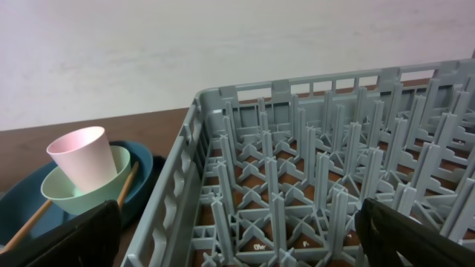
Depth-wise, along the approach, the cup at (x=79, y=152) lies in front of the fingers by 20 cm.
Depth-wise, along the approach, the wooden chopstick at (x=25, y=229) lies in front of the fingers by 12 cm.
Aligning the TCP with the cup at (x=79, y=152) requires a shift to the left.
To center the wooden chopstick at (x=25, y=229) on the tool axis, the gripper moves 23 cm to the left and 14 cm down.
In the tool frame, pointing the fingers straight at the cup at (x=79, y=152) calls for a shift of 20 cm to the left and 8 cm down.
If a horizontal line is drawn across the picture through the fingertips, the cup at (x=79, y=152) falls above it.
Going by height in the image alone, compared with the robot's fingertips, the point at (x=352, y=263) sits lower.
